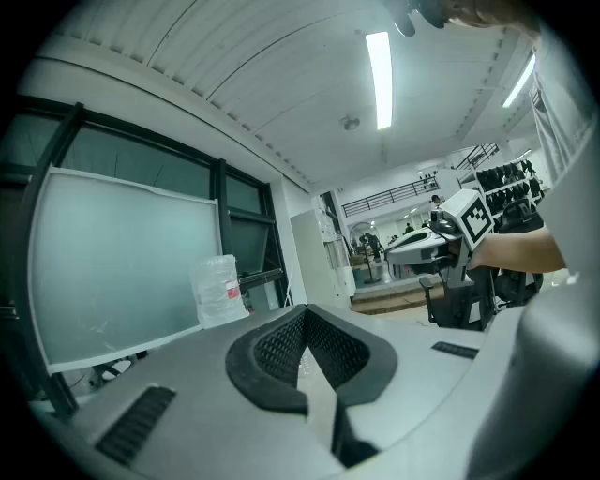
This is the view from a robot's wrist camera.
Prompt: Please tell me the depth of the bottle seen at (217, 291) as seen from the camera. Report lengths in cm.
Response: approximately 67.6 cm

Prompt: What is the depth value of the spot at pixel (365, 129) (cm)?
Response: approximately 176.5 cm

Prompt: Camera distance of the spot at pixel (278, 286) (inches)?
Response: approximately 82.5 in

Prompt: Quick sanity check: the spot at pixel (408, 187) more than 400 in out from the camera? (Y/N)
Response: N

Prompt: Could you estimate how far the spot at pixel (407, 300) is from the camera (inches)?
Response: approximately 74.2 in

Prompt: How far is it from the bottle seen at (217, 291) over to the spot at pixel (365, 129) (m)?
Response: approximately 2.667 m

